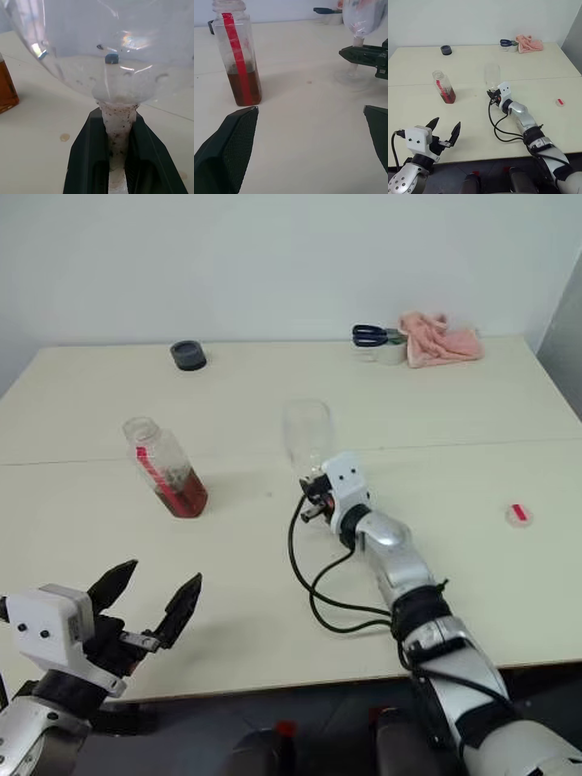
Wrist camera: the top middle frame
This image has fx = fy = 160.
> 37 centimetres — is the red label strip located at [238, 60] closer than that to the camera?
yes
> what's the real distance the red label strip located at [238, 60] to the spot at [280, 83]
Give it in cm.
Measured point to point, the red label strip located at [238, 60] and the spot at [280, 83] are 10.7 centimetres apart.
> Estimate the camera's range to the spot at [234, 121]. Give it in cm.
The spot at [234, 121] is at a depth of 7.3 centimetres.
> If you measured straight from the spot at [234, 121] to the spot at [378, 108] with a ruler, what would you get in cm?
The distance from the spot at [234, 121] to the spot at [378, 108] is 7.8 centimetres.
